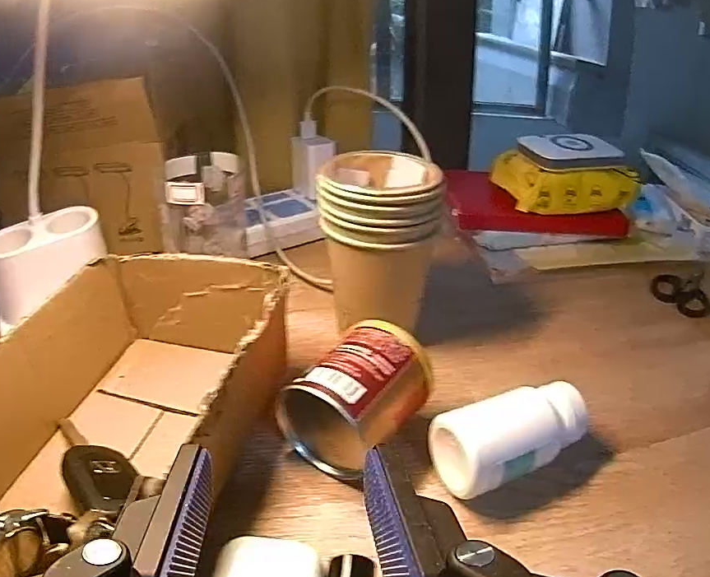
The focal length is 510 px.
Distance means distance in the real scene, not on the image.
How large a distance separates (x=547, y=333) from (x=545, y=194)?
0.453 feet

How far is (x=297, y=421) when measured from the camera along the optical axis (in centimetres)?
24.2

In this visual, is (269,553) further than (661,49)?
No

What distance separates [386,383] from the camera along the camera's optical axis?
22.9 cm

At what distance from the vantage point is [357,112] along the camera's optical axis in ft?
1.526

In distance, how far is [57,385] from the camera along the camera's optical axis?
0.807 feet

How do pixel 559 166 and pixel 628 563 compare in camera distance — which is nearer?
pixel 628 563

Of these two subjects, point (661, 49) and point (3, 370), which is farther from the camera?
point (661, 49)

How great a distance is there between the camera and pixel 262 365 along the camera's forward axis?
0.246 m

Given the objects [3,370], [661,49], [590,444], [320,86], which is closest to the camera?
[3,370]

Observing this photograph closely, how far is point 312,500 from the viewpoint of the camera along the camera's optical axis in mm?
227

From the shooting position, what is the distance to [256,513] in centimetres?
21.9

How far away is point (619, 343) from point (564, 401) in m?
0.134

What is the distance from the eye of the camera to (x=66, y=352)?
0.831 feet

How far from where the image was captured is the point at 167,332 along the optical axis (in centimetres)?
30.9

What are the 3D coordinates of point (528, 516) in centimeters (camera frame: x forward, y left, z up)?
(21.8, -8.7, -10.8)

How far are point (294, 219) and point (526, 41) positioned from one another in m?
2.213

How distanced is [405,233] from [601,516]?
0.594ft

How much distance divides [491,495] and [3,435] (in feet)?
0.820

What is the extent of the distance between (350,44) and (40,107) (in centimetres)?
27.2

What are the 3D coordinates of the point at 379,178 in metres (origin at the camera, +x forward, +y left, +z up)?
(0.318, -0.017, 0.070)

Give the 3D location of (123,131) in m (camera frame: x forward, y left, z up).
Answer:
(0.319, 0.159, 0.114)

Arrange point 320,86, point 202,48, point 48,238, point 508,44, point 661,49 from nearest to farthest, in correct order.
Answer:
point 48,238 < point 202,48 < point 320,86 < point 661,49 < point 508,44
